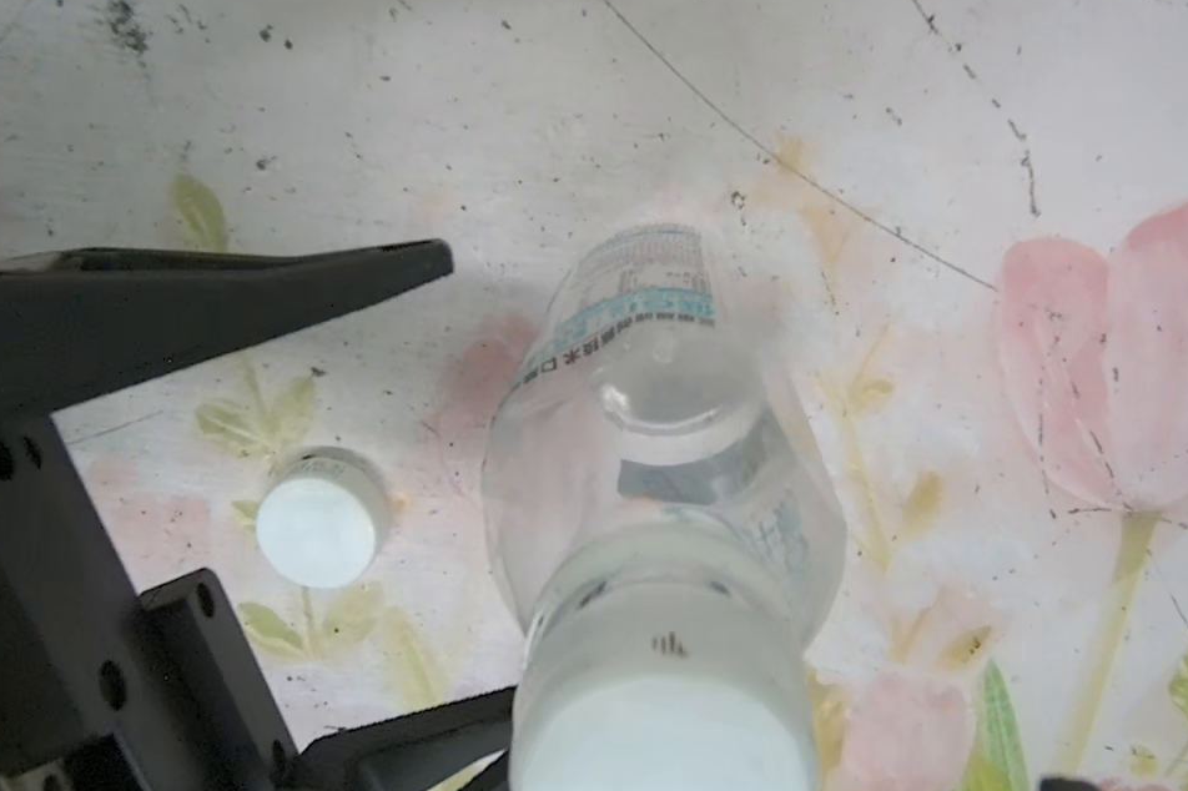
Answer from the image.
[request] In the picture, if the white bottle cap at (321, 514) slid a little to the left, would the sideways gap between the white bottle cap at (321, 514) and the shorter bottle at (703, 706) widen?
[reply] Yes.
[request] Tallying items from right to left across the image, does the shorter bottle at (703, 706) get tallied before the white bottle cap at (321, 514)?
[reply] Yes.
